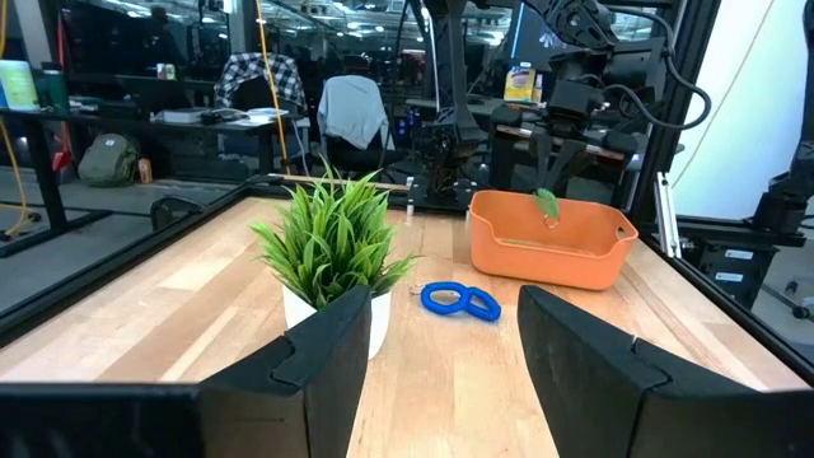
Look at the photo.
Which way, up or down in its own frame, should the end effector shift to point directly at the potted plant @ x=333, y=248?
down
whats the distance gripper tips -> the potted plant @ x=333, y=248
203 millimeters
